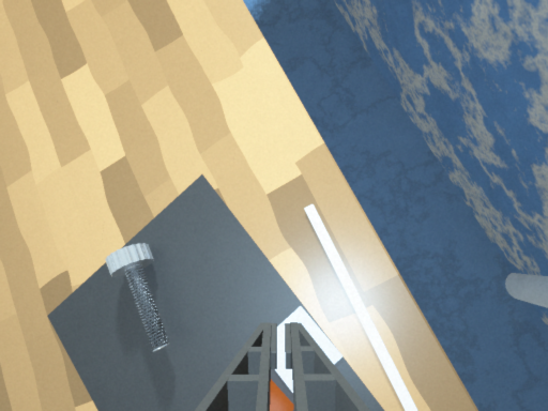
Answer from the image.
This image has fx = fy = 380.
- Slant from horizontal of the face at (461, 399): 1 degree
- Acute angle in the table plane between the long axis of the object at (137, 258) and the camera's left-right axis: 64 degrees
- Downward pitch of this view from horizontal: 73 degrees
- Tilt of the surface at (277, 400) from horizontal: 90 degrees
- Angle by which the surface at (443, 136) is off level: 90 degrees
